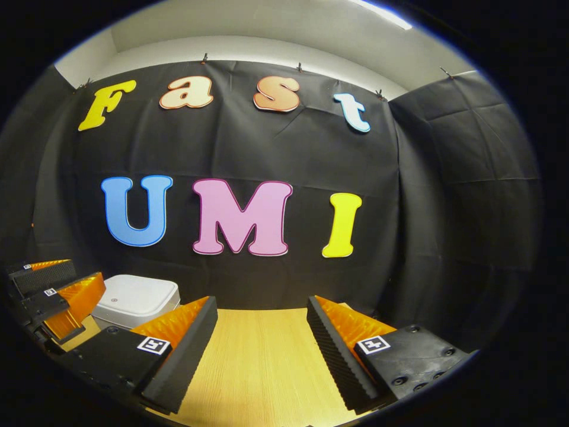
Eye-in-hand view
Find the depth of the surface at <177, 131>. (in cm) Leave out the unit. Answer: 54.3
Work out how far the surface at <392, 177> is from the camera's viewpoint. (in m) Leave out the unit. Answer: 0.843
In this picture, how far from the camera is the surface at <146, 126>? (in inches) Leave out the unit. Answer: 19.4
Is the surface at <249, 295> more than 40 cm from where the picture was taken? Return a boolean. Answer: True
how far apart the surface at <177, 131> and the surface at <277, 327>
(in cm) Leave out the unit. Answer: 91.4
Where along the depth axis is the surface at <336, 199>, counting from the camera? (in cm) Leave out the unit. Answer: 73.7
